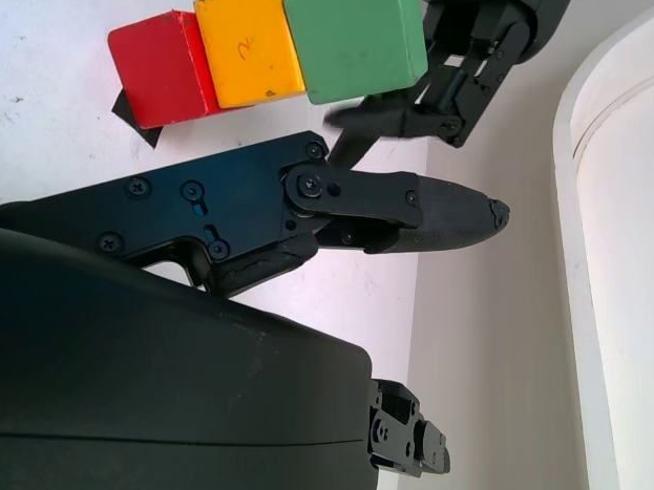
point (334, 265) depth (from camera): 0.433 metres
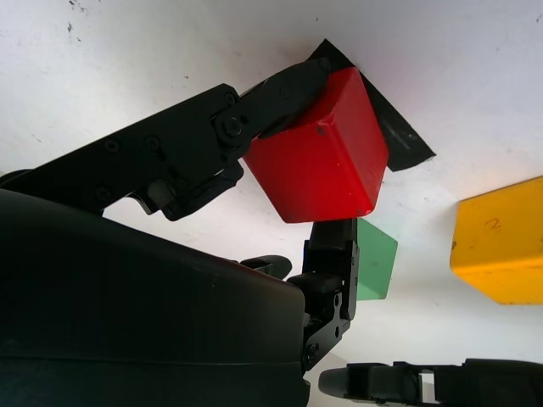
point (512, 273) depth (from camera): 0.154 metres
